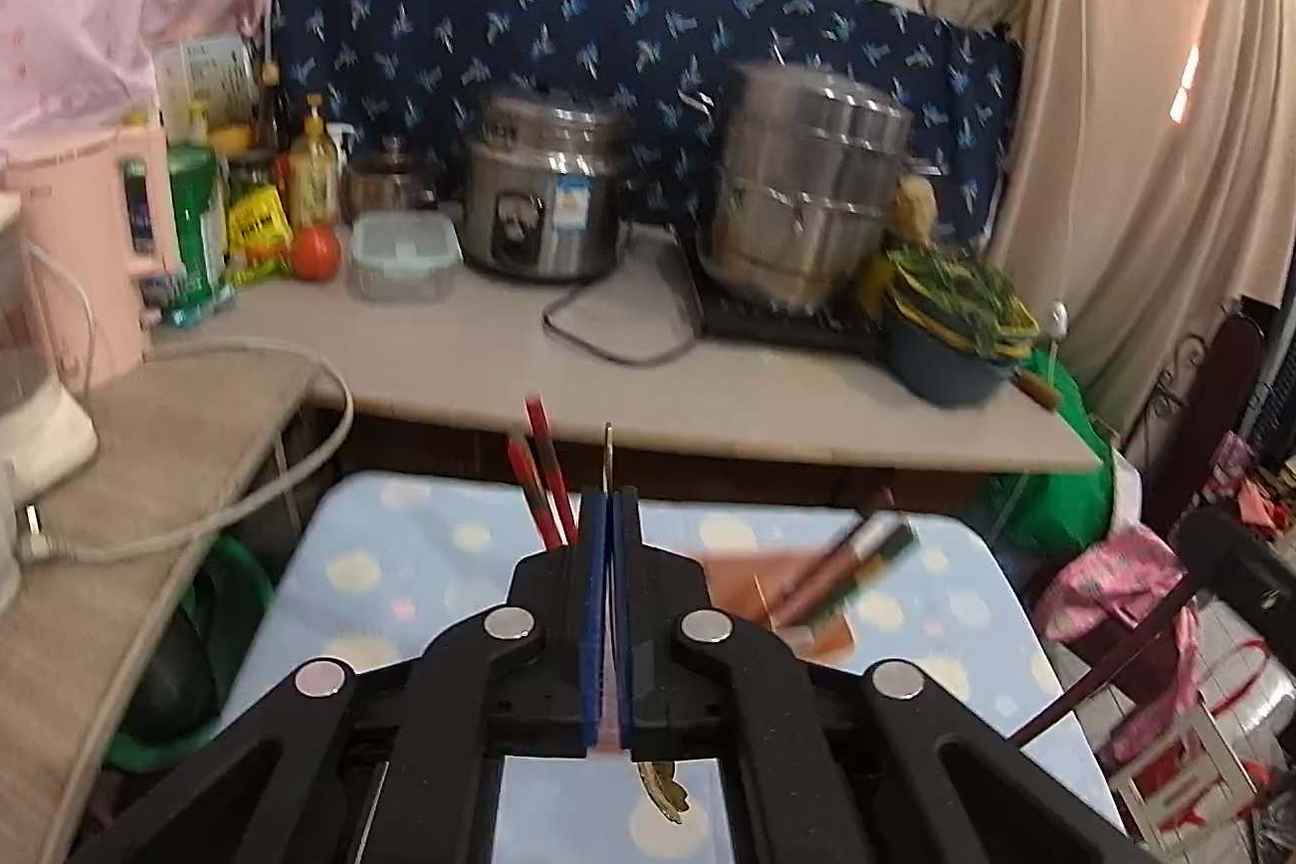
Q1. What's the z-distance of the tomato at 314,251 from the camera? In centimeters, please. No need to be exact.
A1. I'd say 77 cm.

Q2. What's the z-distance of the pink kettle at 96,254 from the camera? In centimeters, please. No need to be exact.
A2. I'd say 43 cm.

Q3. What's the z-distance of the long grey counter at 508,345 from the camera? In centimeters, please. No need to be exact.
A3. I'd say 72 cm.

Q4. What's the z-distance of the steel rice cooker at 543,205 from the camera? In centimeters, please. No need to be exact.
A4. I'd say 80 cm.

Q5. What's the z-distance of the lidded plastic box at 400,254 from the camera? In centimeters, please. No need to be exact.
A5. I'd say 75 cm.

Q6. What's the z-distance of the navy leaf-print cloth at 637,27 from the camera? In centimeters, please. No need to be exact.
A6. I'd say 94 cm.

